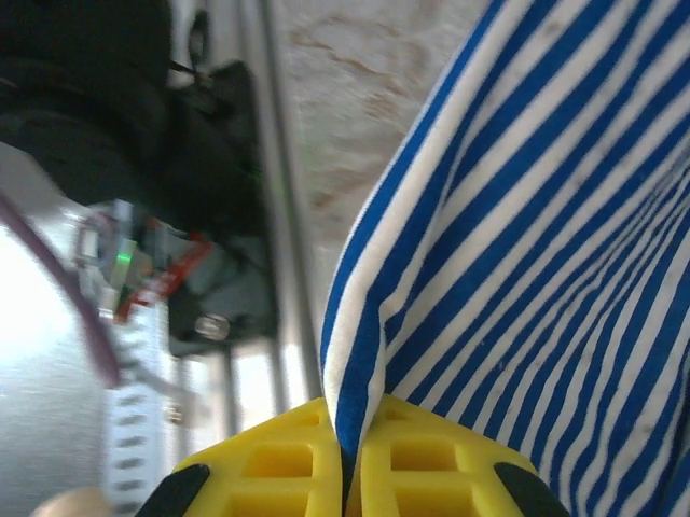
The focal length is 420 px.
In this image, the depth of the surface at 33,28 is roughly 12.5 centimetres.
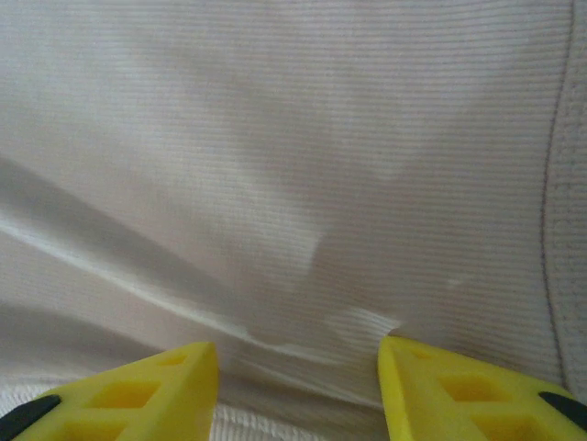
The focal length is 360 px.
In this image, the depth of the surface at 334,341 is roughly 10.0 centimetres.
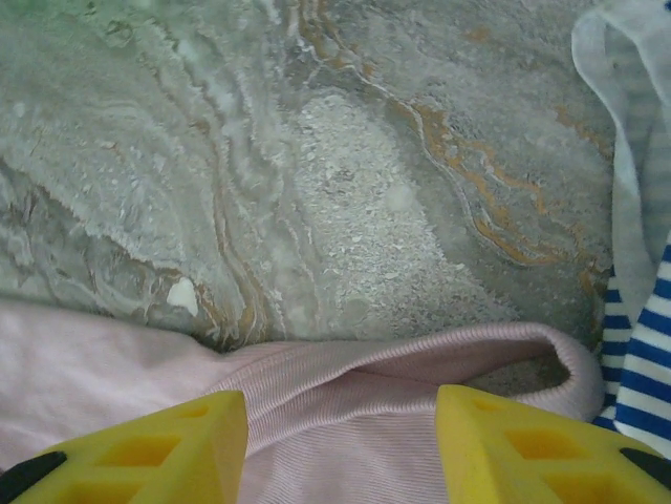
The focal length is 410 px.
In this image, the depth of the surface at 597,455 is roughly 6.2 centimetres.
